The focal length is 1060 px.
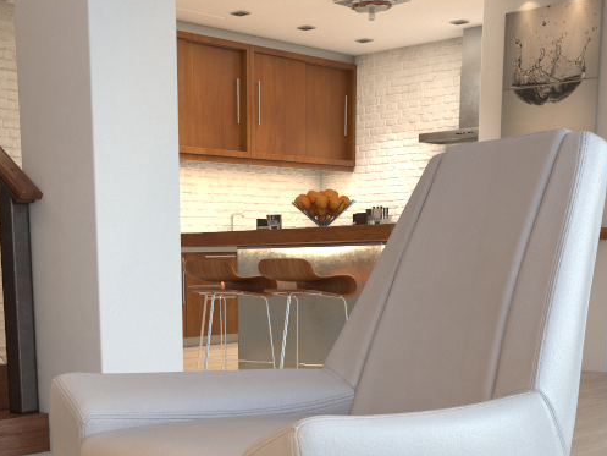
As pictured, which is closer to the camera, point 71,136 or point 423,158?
point 71,136

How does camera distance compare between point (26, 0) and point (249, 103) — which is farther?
point (249, 103)

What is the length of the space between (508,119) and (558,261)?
5745mm

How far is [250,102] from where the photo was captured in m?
10.6

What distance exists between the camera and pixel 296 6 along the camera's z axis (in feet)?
31.6

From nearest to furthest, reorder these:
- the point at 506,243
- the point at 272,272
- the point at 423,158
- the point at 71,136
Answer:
the point at 506,243 → the point at 71,136 → the point at 272,272 → the point at 423,158

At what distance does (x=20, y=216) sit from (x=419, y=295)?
2.37 metres

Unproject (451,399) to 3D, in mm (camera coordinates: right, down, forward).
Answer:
(303, 343, 2193)

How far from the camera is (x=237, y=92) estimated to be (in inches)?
415

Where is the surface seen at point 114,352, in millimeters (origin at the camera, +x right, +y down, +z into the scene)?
(-731, 467, 4121)

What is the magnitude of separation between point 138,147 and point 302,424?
2888 millimetres

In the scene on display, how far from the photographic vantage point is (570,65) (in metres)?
7.47

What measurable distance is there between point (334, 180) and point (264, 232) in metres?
6.33

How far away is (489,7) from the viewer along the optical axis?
25.9 feet

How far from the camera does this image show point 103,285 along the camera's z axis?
13.4 ft

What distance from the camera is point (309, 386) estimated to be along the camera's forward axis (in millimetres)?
2417

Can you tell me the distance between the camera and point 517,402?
6.12ft

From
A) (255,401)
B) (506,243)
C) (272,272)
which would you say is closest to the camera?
(506,243)

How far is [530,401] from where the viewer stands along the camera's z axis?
1919 mm

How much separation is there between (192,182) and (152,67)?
6.30 meters

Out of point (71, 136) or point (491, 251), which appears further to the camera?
point (71, 136)

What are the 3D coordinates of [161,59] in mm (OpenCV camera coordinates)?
(-556, -636, 4384)

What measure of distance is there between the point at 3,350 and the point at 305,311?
7.07 feet
